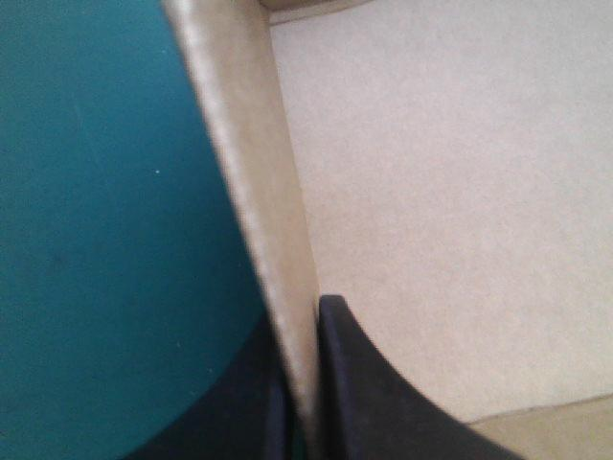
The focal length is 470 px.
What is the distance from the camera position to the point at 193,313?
7.56 inches

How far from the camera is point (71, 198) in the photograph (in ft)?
0.60

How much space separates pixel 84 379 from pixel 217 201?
0.310ft

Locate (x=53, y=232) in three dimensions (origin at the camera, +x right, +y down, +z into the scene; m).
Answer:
(-0.097, 0.010, 0.187)

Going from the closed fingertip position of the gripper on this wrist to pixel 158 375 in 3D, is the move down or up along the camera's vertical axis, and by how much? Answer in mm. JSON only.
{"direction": "down", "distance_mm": 38}

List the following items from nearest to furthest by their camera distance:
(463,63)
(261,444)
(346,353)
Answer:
1. (261,444)
2. (346,353)
3. (463,63)

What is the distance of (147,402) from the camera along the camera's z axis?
7.85 inches

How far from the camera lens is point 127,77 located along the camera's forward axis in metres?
0.17

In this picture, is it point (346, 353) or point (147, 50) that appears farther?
point (147, 50)

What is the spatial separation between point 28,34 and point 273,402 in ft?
0.55

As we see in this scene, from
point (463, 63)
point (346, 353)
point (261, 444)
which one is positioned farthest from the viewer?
point (463, 63)

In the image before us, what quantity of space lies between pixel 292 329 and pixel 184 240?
0.363ft

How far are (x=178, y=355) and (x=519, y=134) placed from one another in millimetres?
154

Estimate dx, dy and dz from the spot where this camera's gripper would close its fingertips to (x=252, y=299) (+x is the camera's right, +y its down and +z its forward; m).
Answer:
(-0.022, 0.006, 0.071)

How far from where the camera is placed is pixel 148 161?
0.594ft

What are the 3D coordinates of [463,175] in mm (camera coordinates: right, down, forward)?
(55, -10, 162)

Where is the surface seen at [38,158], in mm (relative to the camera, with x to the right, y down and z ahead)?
(-100, -18, 181)

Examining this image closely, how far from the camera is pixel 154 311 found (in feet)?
0.63

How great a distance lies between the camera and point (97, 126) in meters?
0.18

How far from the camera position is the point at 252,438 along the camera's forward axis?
6.2 cm

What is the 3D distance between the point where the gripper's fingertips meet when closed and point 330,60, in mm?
87

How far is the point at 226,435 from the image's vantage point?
6.4 centimetres

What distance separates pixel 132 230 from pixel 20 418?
0.10 metres

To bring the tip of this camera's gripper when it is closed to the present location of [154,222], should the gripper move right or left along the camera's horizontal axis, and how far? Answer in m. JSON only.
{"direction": "left", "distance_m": 0.059}

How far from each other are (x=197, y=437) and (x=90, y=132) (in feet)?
0.48

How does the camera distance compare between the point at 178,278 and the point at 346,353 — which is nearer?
the point at 346,353

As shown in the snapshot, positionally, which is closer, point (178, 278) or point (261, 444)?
point (261, 444)
